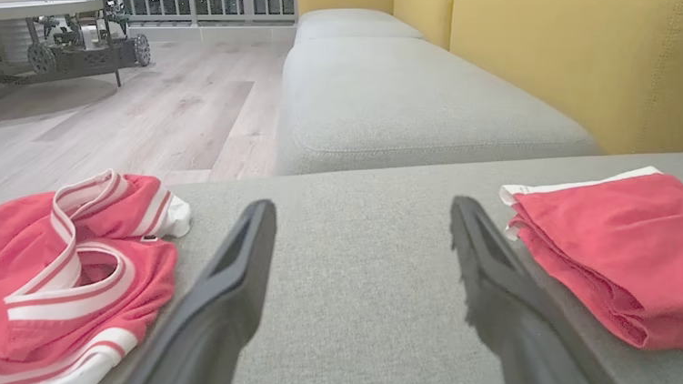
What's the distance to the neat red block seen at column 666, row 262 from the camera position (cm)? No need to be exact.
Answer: 29 cm.
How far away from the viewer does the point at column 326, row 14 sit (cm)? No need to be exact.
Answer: 249 cm.
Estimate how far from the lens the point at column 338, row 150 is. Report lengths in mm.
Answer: 718 mm.
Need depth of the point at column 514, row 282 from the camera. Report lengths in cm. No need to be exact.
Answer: 8 cm.
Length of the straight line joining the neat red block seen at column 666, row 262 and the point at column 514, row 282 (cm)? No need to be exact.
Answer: 28 cm.
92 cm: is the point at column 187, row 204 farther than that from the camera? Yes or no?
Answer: No.
